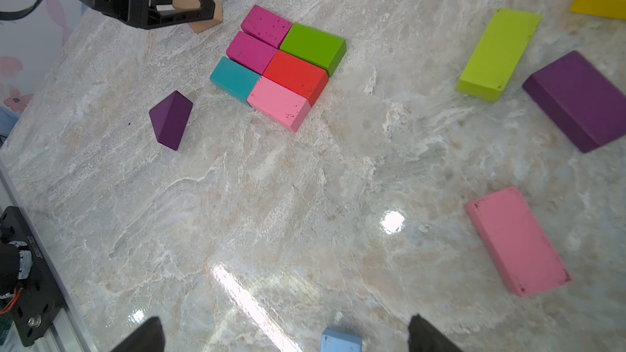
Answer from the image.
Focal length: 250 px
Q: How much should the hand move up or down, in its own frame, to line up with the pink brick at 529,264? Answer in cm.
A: The TCP, moving up or down in the gripper frame to center on the pink brick at 529,264, needs to go 2.1 cm down.
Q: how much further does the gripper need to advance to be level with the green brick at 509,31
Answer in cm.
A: Roughly 15.3 cm ahead of the tips.
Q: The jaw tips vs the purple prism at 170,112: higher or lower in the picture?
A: The jaw tips are lower in the picture.
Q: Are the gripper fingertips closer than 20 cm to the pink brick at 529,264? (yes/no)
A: yes
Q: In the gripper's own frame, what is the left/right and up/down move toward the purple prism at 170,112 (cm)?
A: The sideways and vertical offset from the gripper's axis to the purple prism at 170,112 is 13.3 cm left and 3.4 cm up.
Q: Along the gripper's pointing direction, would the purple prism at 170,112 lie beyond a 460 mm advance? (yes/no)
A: no
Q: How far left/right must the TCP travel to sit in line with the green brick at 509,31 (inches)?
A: It comes to 6.4 in right.
